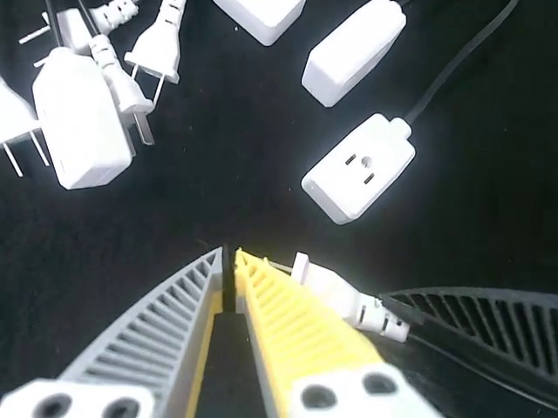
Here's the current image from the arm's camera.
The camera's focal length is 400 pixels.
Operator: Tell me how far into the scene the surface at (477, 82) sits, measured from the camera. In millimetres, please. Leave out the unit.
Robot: 211
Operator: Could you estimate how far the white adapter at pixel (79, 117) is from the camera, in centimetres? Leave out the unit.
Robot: 15.4
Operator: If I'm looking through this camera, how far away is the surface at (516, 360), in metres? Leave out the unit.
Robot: 0.087
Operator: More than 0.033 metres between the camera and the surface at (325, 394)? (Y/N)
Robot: Y
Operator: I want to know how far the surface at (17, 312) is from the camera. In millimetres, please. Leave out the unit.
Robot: 164
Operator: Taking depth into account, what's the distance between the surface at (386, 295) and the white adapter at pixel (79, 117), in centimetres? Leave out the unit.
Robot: 12.9
